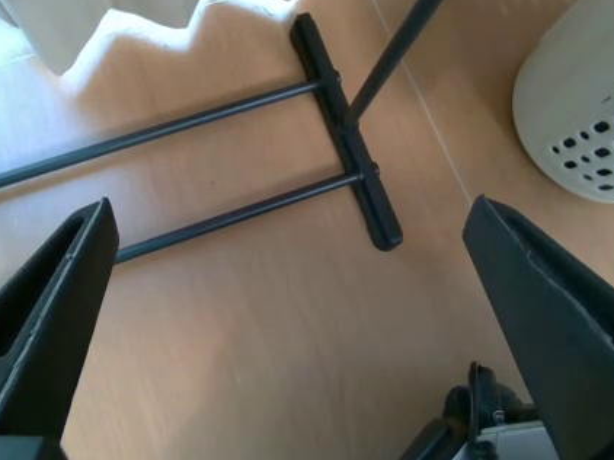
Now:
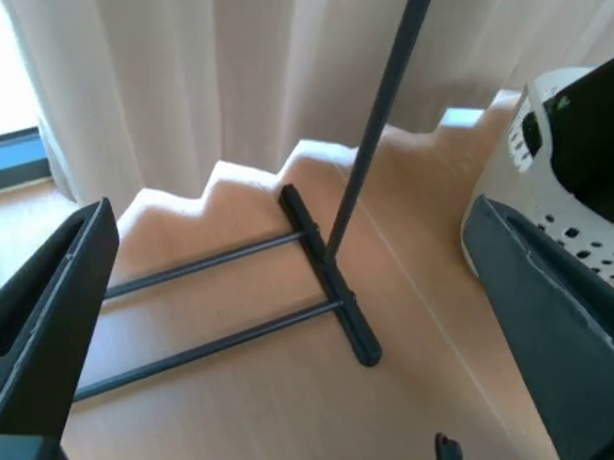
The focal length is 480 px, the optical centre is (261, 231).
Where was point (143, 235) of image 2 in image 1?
[114, 75]
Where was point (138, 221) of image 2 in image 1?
[107, 56]
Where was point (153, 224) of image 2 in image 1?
[126, 62]
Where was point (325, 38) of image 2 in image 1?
out of view
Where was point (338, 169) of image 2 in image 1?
out of view
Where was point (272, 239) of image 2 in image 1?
[281, 90]
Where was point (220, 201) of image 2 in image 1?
[213, 32]
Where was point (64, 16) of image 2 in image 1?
out of view
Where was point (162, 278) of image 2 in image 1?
[141, 138]
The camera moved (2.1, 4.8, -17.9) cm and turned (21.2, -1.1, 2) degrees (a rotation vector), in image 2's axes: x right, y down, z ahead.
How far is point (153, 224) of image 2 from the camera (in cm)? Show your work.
Match in image 1: (126, 62)
Lens distortion: small
With the camera's turn undone = (126, 62) rotated by (-21.2, 1.1, -2) degrees = (141, 251)
Shift in y = 251 - 224 = 27 px
Pixels from centre = 251 - 231 = 20 px
Depth = (focal length × move down - pixels from centre × move ahead) / shift = (480 × 4.8 - 20 × (-17.9)) / 27 = (2304 - (-358)) / 27 = 2662 / 27 = 98.6 cm
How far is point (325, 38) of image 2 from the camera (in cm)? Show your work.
Match in image 1: out of view, so can't triangulate
Estimated depth ≈ 88.4 cm
